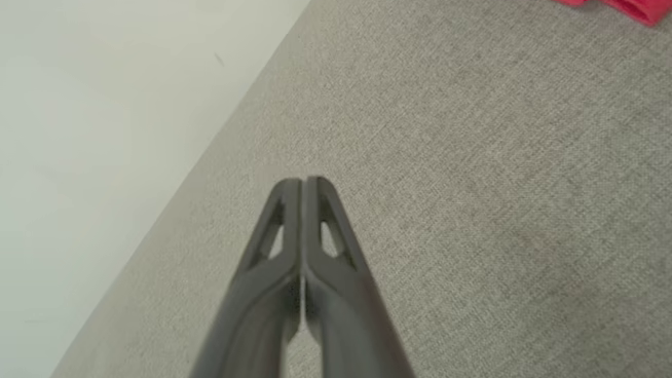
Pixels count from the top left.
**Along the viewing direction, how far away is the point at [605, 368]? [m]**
0.149 m

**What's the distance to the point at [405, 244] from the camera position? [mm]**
228 mm

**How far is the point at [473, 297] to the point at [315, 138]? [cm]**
17.4 cm

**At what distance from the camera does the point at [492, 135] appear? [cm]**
21.4 cm

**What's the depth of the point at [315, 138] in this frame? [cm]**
33.3 cm

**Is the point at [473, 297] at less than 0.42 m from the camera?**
yes

